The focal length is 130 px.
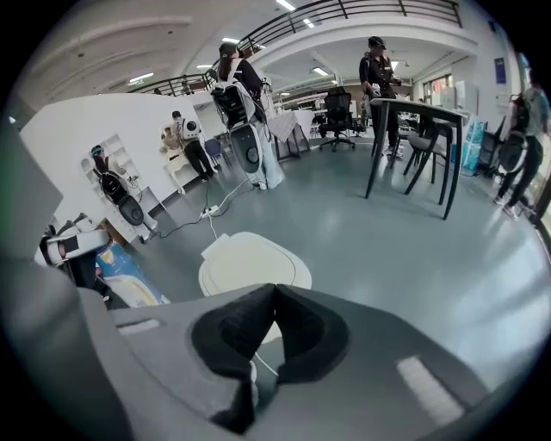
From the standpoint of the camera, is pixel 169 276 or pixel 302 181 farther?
pixel 302 181

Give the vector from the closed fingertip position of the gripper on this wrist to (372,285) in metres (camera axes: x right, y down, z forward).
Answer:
(0.471, 0.261, 0.399)

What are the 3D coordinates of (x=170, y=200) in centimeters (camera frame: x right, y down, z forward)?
(-245.5, -47.2, 253.1)

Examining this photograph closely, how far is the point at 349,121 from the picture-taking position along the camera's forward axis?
1842 millimetres

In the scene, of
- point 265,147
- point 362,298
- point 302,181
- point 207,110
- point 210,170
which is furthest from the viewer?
point 207,110

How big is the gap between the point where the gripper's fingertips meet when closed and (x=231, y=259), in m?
0.282

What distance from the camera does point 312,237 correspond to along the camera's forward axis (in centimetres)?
82.7

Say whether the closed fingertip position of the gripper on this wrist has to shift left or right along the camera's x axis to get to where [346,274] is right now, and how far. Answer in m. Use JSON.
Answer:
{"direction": "right", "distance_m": 0.366}

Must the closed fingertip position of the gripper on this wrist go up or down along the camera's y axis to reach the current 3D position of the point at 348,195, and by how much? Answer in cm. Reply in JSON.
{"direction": "up", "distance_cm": 27.6}

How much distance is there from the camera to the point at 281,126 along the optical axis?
5.417ft

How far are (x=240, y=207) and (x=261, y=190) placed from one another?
13.19 inches

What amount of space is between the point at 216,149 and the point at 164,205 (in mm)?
1889

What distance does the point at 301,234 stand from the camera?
868 millimetres

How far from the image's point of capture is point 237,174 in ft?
7.631

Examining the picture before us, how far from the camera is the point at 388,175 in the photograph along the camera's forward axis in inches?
43.79

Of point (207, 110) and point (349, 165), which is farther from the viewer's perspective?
point (207, 110)

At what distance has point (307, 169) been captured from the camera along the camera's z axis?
1.653 metres

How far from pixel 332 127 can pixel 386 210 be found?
1892 millimetres

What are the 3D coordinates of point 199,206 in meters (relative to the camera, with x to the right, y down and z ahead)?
(-1.112, -0.205, 1.717)

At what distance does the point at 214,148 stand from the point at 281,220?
311.1 centimetres

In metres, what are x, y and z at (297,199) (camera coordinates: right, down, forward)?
(0.197, -0.196, 1.189)

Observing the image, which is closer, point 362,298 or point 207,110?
point 362,298

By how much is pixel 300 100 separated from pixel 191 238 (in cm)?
401.8

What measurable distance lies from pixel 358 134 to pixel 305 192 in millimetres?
3876

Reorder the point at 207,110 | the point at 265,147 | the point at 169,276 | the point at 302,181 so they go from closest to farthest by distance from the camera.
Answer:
the point at 169,276 → the point at 265,147 → the point at 302,181 → the point at 207,110

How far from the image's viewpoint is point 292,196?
124.5 centimetres

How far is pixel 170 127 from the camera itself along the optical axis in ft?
6.931
